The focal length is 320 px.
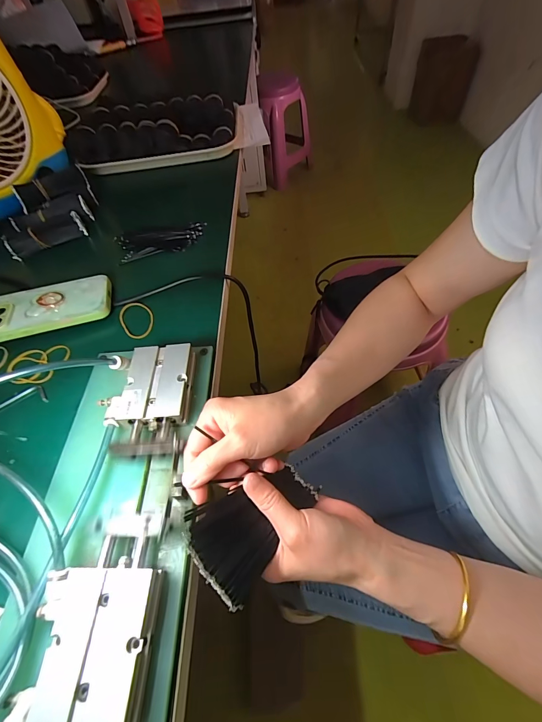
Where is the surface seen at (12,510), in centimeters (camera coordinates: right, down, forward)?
(-20.7, 11.9, 25.9)

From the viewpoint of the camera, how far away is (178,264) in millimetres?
420

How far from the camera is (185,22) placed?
4.039 ft

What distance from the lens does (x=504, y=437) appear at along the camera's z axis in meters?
0.271

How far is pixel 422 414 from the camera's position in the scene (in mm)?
465

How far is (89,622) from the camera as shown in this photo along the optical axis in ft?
0.629

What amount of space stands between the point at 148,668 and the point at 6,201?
2.036ft

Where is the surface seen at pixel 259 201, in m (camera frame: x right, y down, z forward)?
(-0.069, -0.933, 1.890)

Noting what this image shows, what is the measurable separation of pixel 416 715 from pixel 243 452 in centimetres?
90.5

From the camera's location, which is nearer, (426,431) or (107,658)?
(107,658)

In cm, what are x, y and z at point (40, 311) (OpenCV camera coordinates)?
(-25.8, -5.6, 36.3)

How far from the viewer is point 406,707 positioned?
2.301ft

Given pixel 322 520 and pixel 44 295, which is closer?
pixel 322 520

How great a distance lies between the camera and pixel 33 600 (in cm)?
20.6

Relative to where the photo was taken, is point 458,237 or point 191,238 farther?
point 191,238

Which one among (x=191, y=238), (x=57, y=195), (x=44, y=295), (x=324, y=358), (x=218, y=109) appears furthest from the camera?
(x=218, y=109)

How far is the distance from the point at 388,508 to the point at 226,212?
1.997 feet

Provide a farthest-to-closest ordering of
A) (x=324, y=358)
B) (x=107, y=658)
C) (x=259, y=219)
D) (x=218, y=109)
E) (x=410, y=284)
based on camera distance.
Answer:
(x=259, y=219) → (x=218, y=109) → (x=410, y=284) → (x=324, y=358) → (x=107, y=658)

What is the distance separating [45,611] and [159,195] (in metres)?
0.645

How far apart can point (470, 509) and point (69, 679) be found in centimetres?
36.5

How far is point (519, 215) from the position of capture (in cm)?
21.5

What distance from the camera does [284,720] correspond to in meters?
0.663

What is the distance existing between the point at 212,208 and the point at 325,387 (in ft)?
1.746
